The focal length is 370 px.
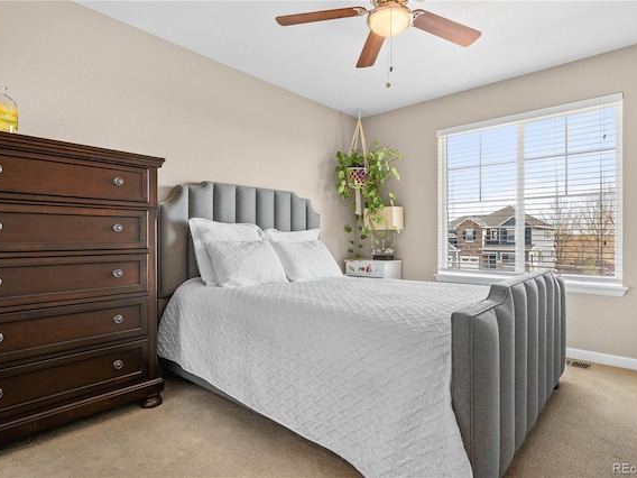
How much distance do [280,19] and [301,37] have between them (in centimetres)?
88

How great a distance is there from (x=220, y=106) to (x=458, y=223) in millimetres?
2709

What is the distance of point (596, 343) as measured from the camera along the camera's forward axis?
3083 mm

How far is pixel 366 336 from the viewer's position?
5.04ft

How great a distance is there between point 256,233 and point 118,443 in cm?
174

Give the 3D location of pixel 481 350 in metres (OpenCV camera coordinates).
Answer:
(0.56, 0.38, 1.25)

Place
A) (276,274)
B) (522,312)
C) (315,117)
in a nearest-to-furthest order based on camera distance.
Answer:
(522,312)
(276,274)
(315,117)

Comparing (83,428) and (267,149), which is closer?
(83,428)

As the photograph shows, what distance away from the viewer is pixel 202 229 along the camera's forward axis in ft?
9.29

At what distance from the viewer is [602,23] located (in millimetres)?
2582

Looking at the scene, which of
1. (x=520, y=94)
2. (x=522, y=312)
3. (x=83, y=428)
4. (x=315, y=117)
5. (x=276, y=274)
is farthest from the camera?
(x=315, y=117)

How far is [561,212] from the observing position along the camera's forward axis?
10.8ft

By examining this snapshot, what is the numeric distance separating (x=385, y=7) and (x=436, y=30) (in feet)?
1.24

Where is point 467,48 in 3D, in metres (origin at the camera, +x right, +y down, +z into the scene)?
(1.21, -1.54, 2.95)

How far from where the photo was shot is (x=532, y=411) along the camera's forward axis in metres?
1.78

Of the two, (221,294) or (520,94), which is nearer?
(221,294)

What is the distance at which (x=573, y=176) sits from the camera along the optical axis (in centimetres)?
322

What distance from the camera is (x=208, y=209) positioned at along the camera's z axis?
303 cm

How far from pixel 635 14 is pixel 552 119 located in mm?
978

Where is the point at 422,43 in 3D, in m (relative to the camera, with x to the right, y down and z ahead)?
(0.82, -1.55, 2.88)

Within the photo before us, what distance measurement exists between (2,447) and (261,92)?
10.5 feet

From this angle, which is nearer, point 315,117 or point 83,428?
point 83,428

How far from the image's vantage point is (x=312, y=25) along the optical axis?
2679 mm
